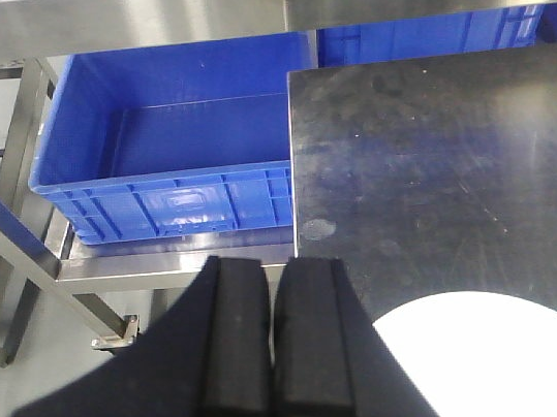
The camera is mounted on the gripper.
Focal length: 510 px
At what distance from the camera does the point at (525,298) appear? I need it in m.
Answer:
0.335
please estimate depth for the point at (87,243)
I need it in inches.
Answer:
35.0
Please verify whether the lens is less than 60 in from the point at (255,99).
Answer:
Yes
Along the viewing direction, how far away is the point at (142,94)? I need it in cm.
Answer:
104.3
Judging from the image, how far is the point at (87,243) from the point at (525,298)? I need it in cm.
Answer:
73.8
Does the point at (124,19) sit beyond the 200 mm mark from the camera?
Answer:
Yes
